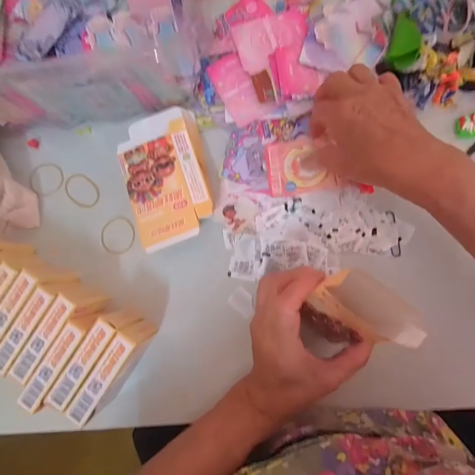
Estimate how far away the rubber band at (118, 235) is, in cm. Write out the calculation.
Endpoints: (119, 215), (119, 255)
Real span ≈ 4.7 cm
Span in pixels = 255 - 215 = 40 px
Focal length ≈ 300 px
Distance from the camera = focal length * real span / span in pixels = 300 * 4.7 / 40 = 35.2 cm
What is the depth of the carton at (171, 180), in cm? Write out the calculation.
Endpoints: (151, 115), (184, 239)
Real span ≈ 14.2 cm
Span in pixels = sqrt((184 - 151)^2 + (239 - 115)^2) = 128 px
Distance from the camera = focal length * real span / span in pixels = 300 * 14.2 / 128 = 33.3 cm
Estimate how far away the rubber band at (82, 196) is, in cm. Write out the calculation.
Endpoints: (65, 191), (99, 191)
Real span ≈ 4.2 cm
Span in pixels = 99 - 65 = 34 px
Distance from the camera = focal length * real span / span in pixels = 300 * 4.2 / 34 = 37.1 cm
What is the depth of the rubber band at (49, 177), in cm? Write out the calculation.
Endpoints: (29, 179), (64, 179)
Real span ≈ 4.3 cm
Span in pixels = 64 - 29 = 35 px
Distance from the camera = focal length * real span / span in pixels = 300 * 4.3 / 35 = 36.9 cm
